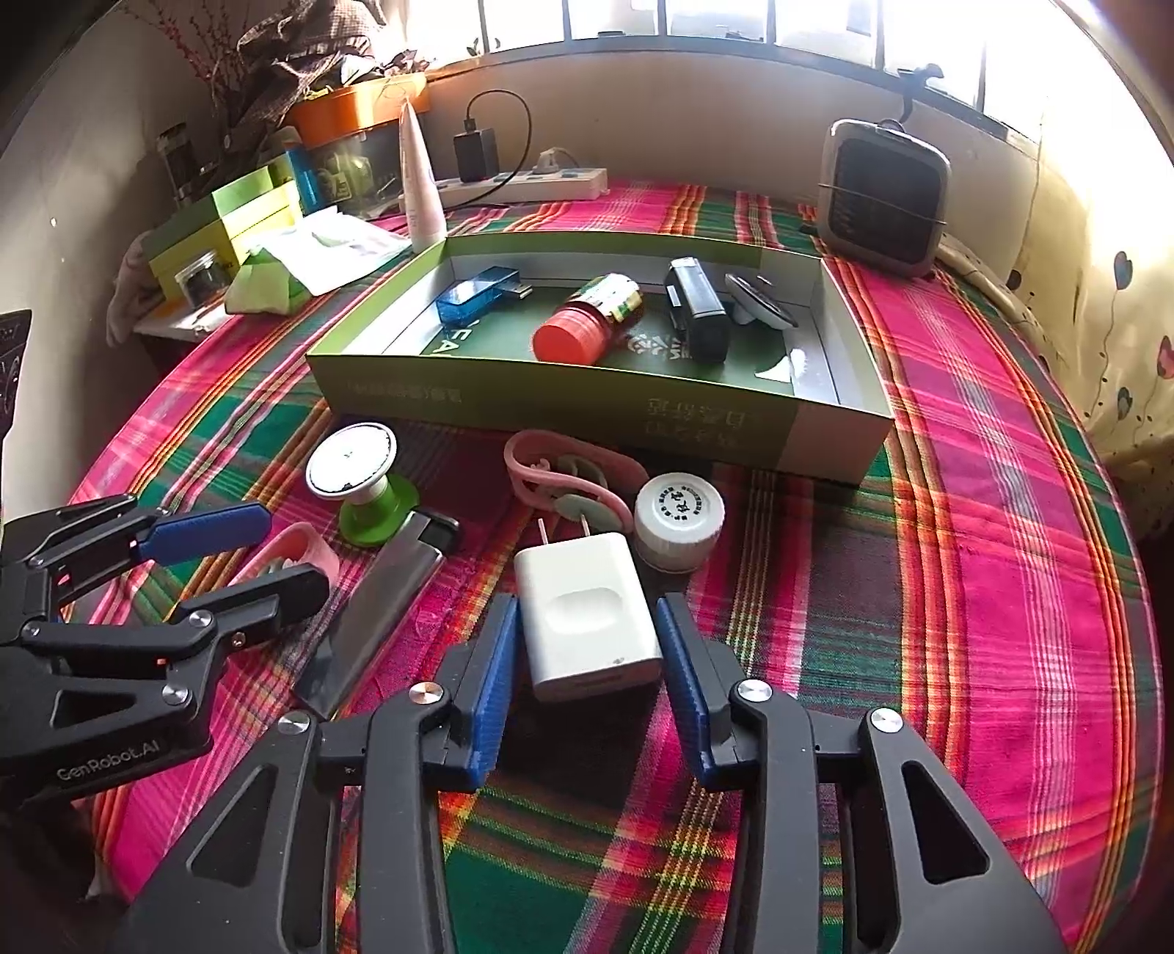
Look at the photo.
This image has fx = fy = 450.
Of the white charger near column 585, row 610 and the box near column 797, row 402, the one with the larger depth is the box.
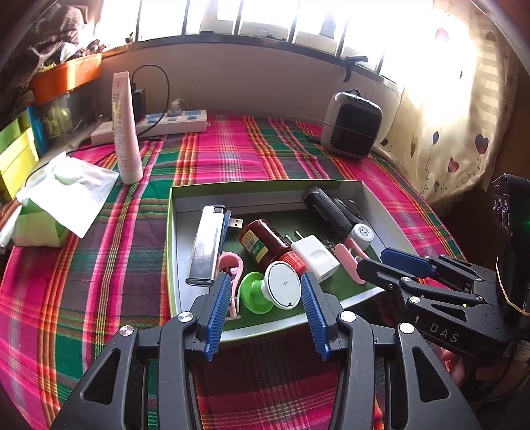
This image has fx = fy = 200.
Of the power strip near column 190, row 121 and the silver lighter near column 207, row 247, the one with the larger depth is the power strip.
